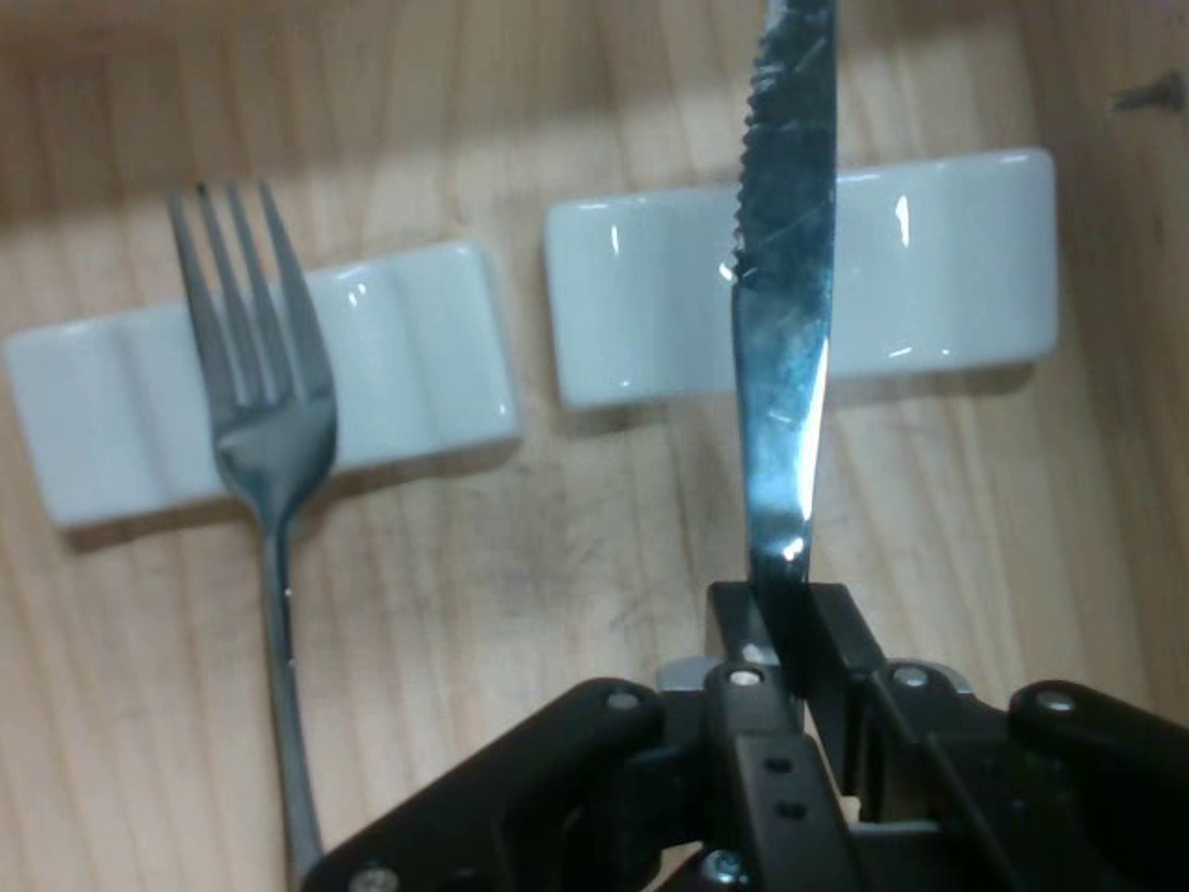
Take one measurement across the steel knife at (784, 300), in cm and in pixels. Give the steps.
True size ≈ 1.5 cm
Opposite edges: (732, 298), (830, 302)
Apparent size = √((830 - 732)² + (302 - 298)²) = 98 px
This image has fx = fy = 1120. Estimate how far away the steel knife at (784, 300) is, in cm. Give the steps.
Depth = focal length · true size / apparent size = 1120 · 1.5 / 98 = 17.1 cm
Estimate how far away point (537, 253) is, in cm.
26.4
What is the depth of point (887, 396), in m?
0.258
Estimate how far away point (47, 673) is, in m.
0.266
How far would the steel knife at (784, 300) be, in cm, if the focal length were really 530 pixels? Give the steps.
Depth = focal length · true size / apparent size = 530 · 1.5 / 98 = 8.1 cm
